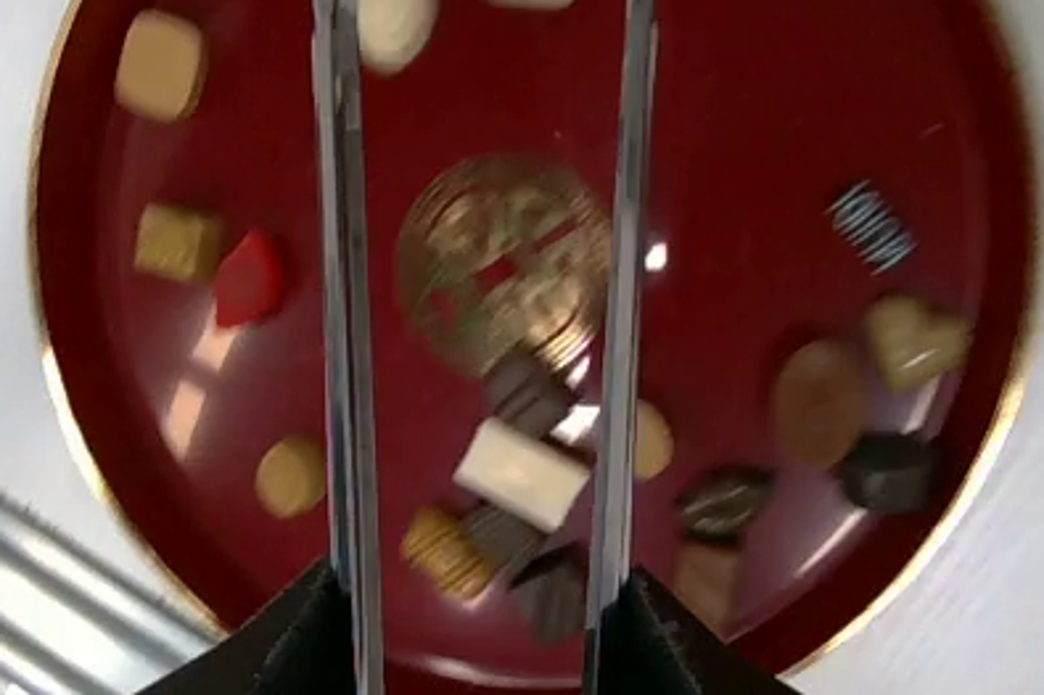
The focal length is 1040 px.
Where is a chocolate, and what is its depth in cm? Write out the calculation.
Position in the image: (725, 500)
Opposite edges: (693, 533), (757, 470)
Size in pixels = sqrt((757 - 693)^2 + (533 - 470)^2) = 90 px
Actual size: about 2.7 cm
Depth = focal length * actual size / size in pixels = 1040 * 2.7 / 90 = 31.2 cm
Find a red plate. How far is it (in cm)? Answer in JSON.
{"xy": [849, 67], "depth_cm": 29.2}
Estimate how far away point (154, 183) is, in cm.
33.8
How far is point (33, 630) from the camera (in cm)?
39.1
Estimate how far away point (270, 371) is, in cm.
34.5
